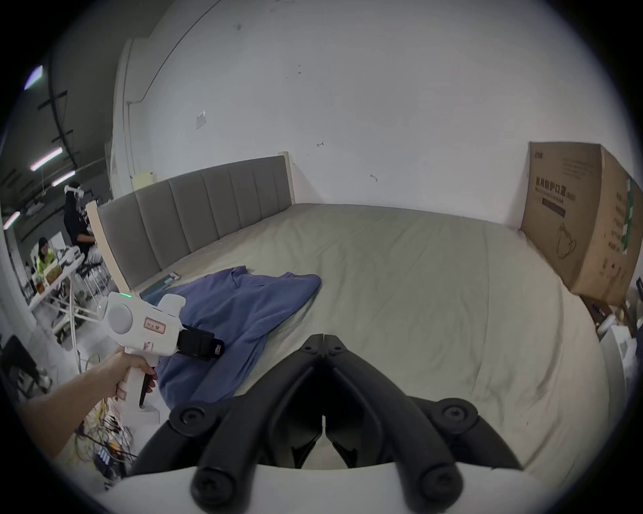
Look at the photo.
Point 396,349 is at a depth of 27.9 cm.
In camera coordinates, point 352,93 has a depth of 81.7 cm.
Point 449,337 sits 27.4 cm from the camera.
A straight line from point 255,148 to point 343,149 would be 74.4 cm long.
